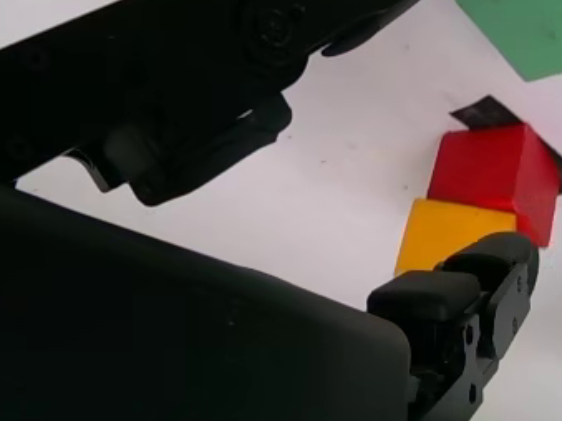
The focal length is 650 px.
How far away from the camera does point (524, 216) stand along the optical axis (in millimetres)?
297

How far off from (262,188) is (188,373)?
1.392ft

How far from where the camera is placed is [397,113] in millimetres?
345

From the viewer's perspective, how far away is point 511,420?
0.811 metres

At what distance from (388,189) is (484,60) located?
14.7cm

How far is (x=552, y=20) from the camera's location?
190 mm

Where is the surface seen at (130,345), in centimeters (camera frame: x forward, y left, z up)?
(6.2, 1.3, -1.2)

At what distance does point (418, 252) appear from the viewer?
30.4 centimetres

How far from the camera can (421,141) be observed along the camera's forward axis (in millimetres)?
358

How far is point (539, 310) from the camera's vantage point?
0.510 m

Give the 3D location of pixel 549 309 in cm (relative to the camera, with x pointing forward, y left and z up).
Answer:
(50.0, -21.2, -7.8)

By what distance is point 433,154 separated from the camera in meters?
0.365

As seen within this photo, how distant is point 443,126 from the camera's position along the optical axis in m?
0.337

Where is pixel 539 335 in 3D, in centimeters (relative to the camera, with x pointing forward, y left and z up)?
(55.6, -22.6, -11.0)

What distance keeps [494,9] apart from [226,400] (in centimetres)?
16.7
